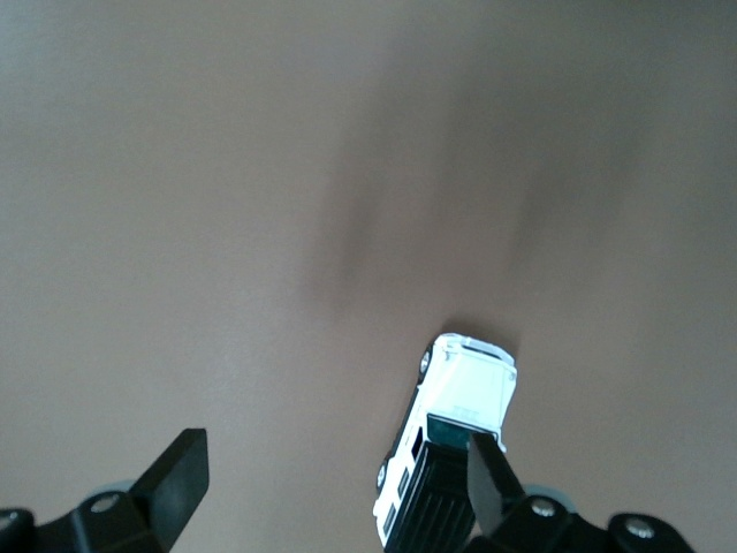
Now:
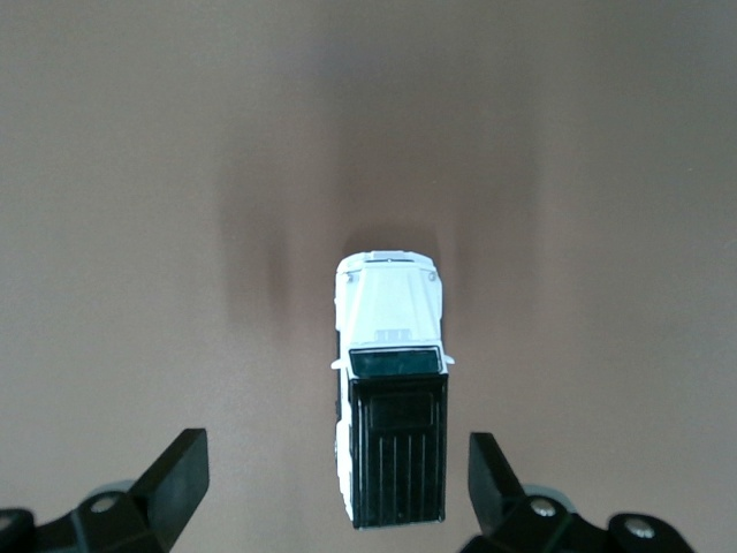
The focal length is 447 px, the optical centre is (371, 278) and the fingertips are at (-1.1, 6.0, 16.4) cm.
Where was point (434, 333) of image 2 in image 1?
[498, 422]
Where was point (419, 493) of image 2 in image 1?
[444, 544]
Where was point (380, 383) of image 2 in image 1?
[446, 451]
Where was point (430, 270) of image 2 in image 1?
[511, 370]
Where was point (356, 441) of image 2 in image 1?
[410, 488]
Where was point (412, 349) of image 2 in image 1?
[477, 430]
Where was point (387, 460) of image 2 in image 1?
[429, 511]
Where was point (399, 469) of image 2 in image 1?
[436, 521]
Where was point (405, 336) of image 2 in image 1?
[474, 418]
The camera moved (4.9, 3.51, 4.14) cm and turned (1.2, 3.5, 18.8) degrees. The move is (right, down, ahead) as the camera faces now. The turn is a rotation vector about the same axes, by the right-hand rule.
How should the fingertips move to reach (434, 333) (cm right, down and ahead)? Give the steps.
Same point in image 1: (498, 422)
Lens distortion: small
Corrected for the turn = (498, 422) rotated by (-1.2, -3.5, -18.8) degrees = (510, 386)
Shift in x = 510 - 434 = 76 px
Pixels from centre = 510 - 371 = 139 px
Depth = (focal length * move right - pixels from centre * move ahead) / shift = (447 * 4.9 - 139 * 4.14) / 76 = (2190.3 - 575.46) / 76 = 1614.84 / 76 = 21.2 cm
Right of the camera = (x - centre x) * depth / focal length = (434 - 371) * 21.2 / 447 = 3.0 cm
Down from the camera = (y - centre y) * depth / focal length = (333 - 278) * 21.2 / 447 = 2.6 cm
Offset = (right, down, depth) - fingertips = (3.0, 2.6, 21.2) - (-1.1, 6.0, 16.4) = (4.1, -3.4, 4.8) cm
Between the fingers? no
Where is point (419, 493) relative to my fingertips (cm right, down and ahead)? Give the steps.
Same point in image 1: (444, 544)
Lens distortion: small
Corrected for the turn = (444, 544) rotated by (-1.2, -3.5, -18.8) degrees = (500, 519)
Shift in x = 500 - 419 = 81 px
Pixels from centre = 500 - 371 = 129 px
Depth = (focal length * move right - pixels from centre * move ahead) / shift = (447 * 4.9 - 129 * 4.14) / 81 = (2190.3 - 534.06) / 81 = 1656.24 / 81 = 20.4 cm
Right of the camera = (x - centre x) * depth / focal length = (419 - 371) * 20.4 / 447 = 2.2 cm
Down from the camera = (y - centre y) * depth / focal length = (493 - 278) * 20.4 / 447 = 9.8 cm
Offset = (right, down, depth) - fingertips = (2.2, 9.8, 20.4) - (-1.1, 6.0, 16.4) = (3.3, 3.8, 4.0) cm
Between the fingers? no
